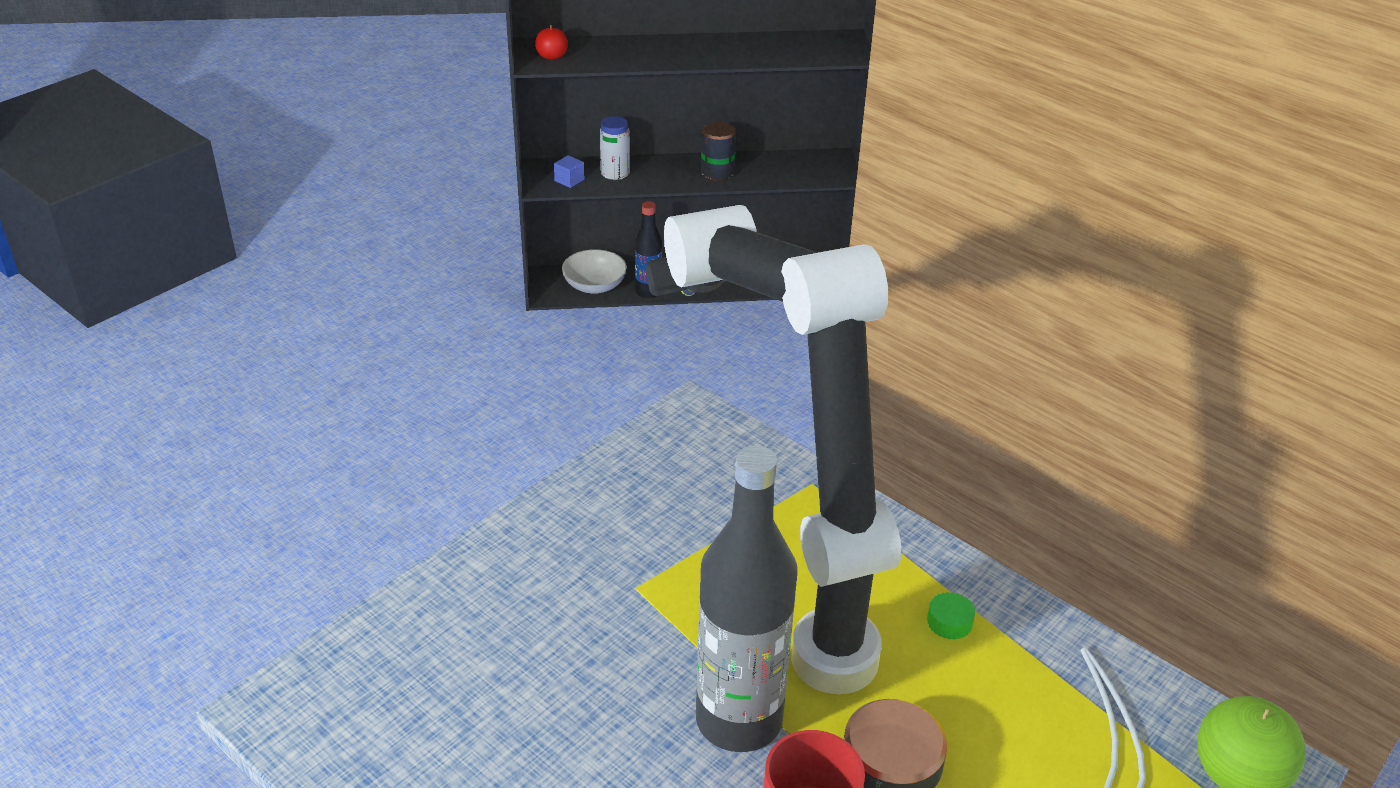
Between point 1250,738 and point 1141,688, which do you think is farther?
point 1141,688

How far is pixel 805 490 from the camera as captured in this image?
4.725 feet

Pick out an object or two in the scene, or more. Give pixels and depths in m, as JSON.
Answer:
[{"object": "bottle", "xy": [746, 615], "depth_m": 1.080}]

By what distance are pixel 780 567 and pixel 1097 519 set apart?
729mm

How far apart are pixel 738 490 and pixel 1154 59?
25.36 inches

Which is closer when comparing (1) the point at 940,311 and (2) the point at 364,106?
(1) the point at 940,311

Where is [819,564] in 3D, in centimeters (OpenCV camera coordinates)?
(9.8, 14.0, 115.5)

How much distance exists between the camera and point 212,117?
3838 mm

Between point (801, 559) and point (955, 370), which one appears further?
point (955, 370)

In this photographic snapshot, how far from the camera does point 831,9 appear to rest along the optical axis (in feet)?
9.78

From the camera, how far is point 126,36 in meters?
4.20

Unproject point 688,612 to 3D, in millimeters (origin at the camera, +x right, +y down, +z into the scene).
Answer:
(-11, 204, 1309)

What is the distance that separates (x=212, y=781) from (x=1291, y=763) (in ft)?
5.51

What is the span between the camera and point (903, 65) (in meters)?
1.55

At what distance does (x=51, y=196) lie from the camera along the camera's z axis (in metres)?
2.92

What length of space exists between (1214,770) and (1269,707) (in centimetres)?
6.8

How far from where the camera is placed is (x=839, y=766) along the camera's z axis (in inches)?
44.53

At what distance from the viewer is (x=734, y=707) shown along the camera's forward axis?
3.782 ft
